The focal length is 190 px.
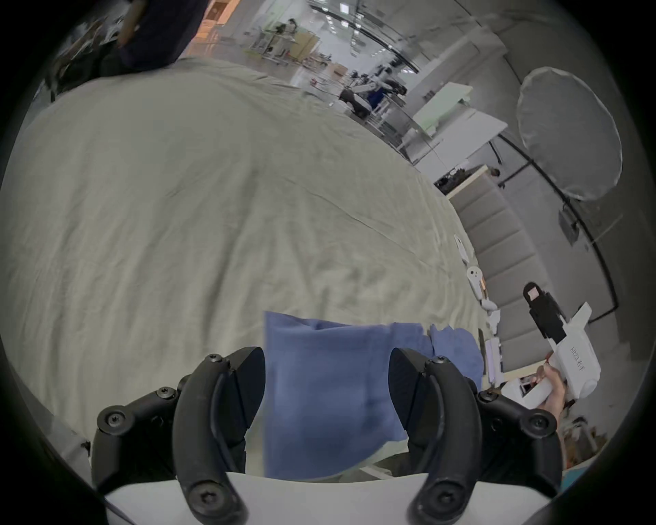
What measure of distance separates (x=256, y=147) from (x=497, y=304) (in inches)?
43.52

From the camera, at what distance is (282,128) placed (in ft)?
1.161

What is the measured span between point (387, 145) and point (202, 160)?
93.7cm

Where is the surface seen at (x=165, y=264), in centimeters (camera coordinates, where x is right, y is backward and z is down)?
(-14.4, -13.4, 0.1)

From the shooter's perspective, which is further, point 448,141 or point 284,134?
point 448,141

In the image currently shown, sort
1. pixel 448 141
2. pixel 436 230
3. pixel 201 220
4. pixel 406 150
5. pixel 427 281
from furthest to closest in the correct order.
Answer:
pixel 406 150 > pixel 448 141 > pixel 436 230 > pixel 427 281 > pixel 201 220

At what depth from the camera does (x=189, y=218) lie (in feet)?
0.542

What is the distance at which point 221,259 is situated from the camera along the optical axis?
171 millimetres

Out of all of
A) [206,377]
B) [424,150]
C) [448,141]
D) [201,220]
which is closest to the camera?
[206,377]

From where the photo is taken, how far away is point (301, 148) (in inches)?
13.84

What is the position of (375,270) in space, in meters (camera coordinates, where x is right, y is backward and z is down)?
(0.075, -0.301, 0.012)

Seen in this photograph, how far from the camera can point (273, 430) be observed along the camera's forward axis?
0.398 feet

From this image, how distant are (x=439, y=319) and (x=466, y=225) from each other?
0.912m

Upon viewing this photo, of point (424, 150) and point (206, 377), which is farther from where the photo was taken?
point (424, 150)

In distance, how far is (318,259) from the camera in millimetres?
243

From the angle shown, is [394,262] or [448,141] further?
[448,141]

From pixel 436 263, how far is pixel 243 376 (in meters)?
0.528

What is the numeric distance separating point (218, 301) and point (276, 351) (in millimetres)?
69

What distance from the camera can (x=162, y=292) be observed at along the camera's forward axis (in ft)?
0.405

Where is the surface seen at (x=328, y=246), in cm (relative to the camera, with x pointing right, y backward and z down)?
(0.0, -26.3, -2.3)

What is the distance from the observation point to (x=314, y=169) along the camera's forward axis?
1.106ft

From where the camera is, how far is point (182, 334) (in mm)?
121

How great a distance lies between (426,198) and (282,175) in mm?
688
